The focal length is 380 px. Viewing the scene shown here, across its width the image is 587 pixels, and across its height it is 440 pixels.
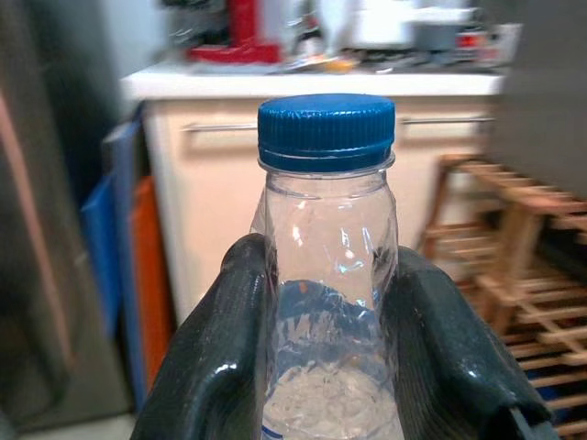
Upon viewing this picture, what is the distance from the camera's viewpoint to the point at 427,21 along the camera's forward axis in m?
0.913

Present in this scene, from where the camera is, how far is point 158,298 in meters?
0.828

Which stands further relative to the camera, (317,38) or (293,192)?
(317,38)

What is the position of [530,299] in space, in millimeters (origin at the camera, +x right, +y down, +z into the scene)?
(410, 140, 650)

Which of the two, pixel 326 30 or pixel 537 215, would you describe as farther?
pixel 326 30

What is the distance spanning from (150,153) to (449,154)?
0.623 metres

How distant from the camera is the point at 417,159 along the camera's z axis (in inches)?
32.12

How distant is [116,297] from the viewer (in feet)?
2.225

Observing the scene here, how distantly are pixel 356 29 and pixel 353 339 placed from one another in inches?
41.28

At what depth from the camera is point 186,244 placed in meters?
0.790

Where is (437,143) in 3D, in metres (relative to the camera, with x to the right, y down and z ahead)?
(0.305, -0.165, 0.809)

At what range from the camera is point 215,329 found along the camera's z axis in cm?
6.0

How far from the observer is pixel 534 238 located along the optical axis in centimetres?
60.1

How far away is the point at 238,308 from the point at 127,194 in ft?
1.975

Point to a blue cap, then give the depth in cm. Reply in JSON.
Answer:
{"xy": [326, 130], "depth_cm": 6.7}

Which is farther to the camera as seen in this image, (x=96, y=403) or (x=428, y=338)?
(x=96, y=403)

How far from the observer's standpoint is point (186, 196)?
740 mm

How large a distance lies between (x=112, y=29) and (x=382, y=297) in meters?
1.210
